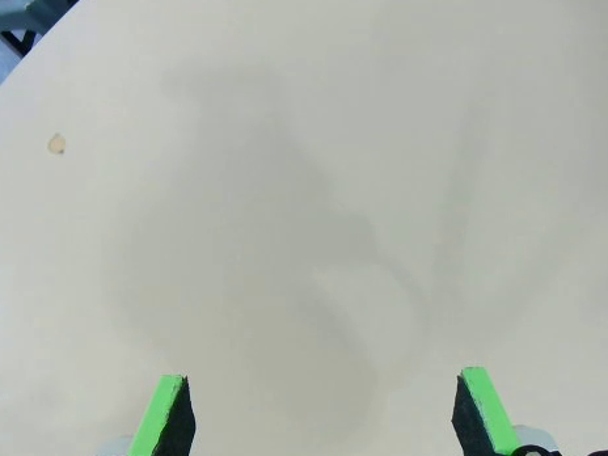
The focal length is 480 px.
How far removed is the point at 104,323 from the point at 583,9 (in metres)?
0.45

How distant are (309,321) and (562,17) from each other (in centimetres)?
30.9

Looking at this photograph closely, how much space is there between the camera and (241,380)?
31.7 centimetres

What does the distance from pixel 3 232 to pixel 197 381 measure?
0.21m

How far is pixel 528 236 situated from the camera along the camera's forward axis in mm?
306

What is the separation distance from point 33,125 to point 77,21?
0.320ft

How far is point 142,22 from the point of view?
13.77 inches

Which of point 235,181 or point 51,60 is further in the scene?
point 51,60

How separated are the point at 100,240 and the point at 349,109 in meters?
0.21

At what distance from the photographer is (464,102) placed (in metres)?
0.32

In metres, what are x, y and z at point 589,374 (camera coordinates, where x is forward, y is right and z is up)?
(0.292, 0.207, -0.105)

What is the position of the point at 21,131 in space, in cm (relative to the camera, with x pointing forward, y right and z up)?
(35.3, -24.2, 8.4)

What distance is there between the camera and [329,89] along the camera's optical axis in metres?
0.33

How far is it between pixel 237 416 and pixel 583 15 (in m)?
0.41

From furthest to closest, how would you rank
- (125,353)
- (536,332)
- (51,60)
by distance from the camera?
(51,60)
(125,353)
(536,332)

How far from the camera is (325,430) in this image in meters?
0.31

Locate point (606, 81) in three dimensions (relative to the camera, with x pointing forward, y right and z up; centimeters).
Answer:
(30.9, 23.5, 11.8)

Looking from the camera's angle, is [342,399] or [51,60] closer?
[342,399]

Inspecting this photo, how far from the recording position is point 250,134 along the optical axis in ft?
1.09

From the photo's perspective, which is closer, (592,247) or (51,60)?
(592,247)

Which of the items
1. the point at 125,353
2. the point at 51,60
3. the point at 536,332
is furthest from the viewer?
the point at 51,60

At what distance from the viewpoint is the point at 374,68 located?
0.33 m

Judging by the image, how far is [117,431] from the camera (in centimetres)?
32.2
